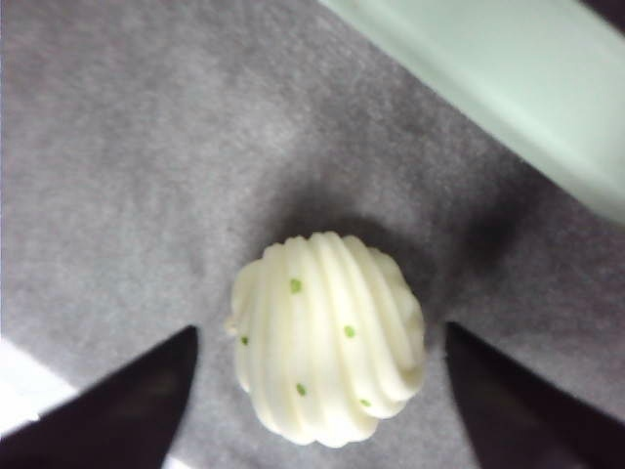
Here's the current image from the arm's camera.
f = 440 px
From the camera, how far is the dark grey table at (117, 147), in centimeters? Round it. About 13 cm.
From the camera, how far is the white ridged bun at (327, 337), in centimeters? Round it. About 10 cm.
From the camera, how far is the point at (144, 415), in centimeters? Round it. About 9 cm.
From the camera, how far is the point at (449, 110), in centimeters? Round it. About 11 cm.
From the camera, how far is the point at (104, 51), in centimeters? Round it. About 12 cm.
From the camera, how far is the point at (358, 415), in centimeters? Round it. About 10 cm.
